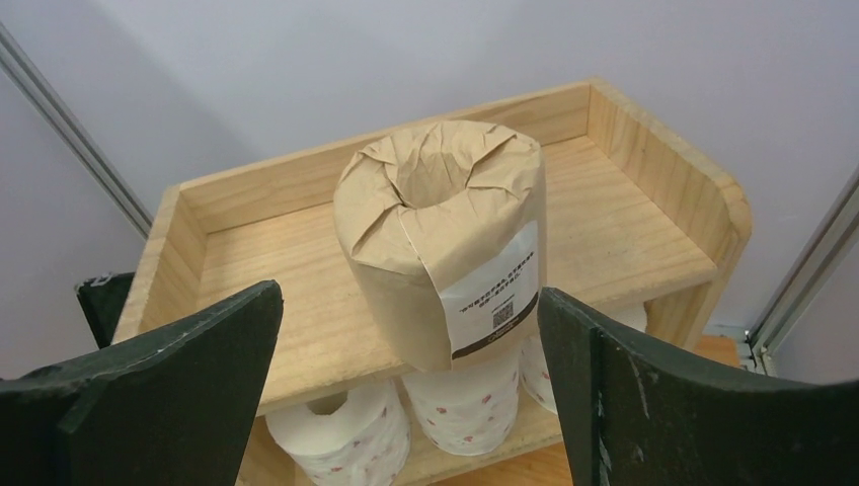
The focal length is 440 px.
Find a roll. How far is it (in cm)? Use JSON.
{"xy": [437, 273], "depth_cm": 19.0}
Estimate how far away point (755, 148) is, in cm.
51.4
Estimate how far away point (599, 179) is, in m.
0.373
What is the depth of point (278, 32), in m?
0.580
